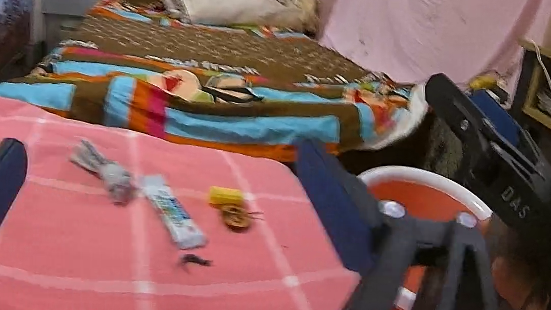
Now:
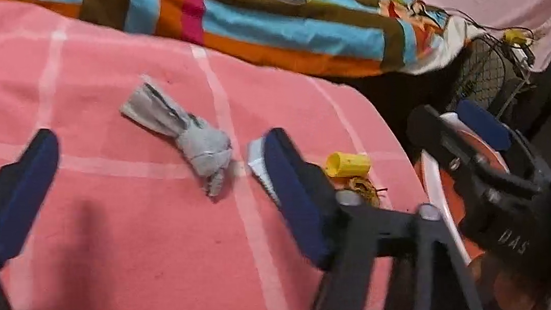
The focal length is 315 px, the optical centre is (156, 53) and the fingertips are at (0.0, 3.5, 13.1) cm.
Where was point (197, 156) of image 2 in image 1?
[106, 178]
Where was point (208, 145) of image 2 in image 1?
[112, 171]
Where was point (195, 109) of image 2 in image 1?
[118, 162]
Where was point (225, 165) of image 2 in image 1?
[122, 184]
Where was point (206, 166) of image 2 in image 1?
[109, 183]
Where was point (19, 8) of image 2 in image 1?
[18, 104]
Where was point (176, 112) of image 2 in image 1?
[98, 156]
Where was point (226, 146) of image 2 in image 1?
[124, 174]
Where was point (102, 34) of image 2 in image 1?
[70, 122]
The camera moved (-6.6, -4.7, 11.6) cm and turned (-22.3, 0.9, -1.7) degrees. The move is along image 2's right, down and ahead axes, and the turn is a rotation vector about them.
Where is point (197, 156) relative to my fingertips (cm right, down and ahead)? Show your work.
Same point in image 1: (106, 178)
Lens distortion: too large to triangulate
Depth ≈ 14.6 cm
Right of the camera ≈ 2.0 cm
Down from the camera ≈ 5.0 cm
From the fingertips = (right, down, depth) - fingertips = (2.0, 5.0, 14.6) - (0.0, 3.5, 13.1) = (2.0, 1.5, 1.5) cm
If I closed now, would that point be between the fingertips? no
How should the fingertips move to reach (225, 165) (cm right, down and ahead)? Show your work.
Same point in image 1: (122, 184)
Lens distortion: small
With the camera's turn undone = (122, 184) rotated by (22.3, -0.9, 1.7) degrees = (118, 54)
Disparity in y = 54 - 165 = -111 px
Pixels from centre = 54 - 53 = 1 px
Depth = (focal length · move down - pixels from centre · move ahead) / disparity = (315 · (-4.7) - 1 · 11.6) / (-111) = (-1480.5 - 11.6) / (-111) = -1492.1 / (-111) = 13.4 cm
Right of the camera ≈ 3.1 cm
Down from the camera ≈ 5.1 cm
From the fingertips = (right, down, depth) - fingertips = (3.1, 5.1, 13.4) - (0.0, 3.5, 13.1) = (3.1, 1.6, 0.3) cm
If I closed now, would that point be between the fingertips? maybe
